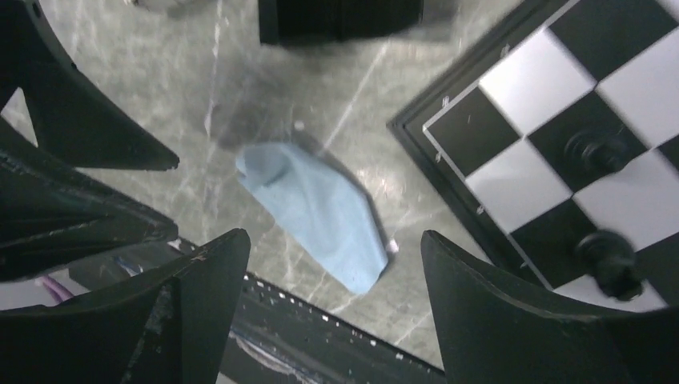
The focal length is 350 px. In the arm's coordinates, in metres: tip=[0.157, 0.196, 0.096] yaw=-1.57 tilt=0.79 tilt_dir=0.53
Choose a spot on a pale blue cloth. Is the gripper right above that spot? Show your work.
Pale blue cloth: pixel (317, 204)
Spot straight below the gripper: (399, 193)
Error right in the image ~ -0.060 m
Error up in the image ~ -0.013 m
Image right, in the arm's axes = (cos(yaw), sin(yaw)) = (cos(-1.57), sin(-1.57)) = (0.001, -1.000)
Image up, in the arm's axes = (-sin(yaw), cos(yaw)) = (1.000, 0.001)
Move = error right * image right + error up * image up = -0.060 * (0.001, -1.000) + (-0.013) * (1.000, 0.001) = (-0.013, 0.060) m
Target = tip + move = (0.157, 0.196) + (-0.013, 0.060) = (0.144, 0.256) m
Distance to move = sqrt((-0.013)**2 + 0.060**2) = 0.061 m
Lined up (within 0.02 m)? 0.061 >= 0.02, so no
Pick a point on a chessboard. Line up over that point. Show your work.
Chessboard: pixel (562, 87)
Spot straight below the gripper: (399, 193)
Error right in the image ~ 0.084 m
Error up in the image ~ 0.062 m
Image right, in the arm's axes = (cos(yaw), sin(yaw)) = (cos(-1.57), sin(-1.57)) = (0.001, -1.000)
Image up, in the arm's axes = (-sin(yaw), cos(yaw)) = (1.000, 0.001)
Move = error right * image right + error up * image up = 0.084 * (0.001, -1.000) + 0.062 * (1.000, 0.001) = (0.062, -0.084) m
Target = tip + move = (0.157, 0.196) + (0.062, -0.084) = (0.219, 0.112) m
Distance to move = sqrt(0.062**2 + (-0.084)**2) = 0.104 m
Lined up before the move (within 0.02 m)? 0.104 >= 0.02, so no
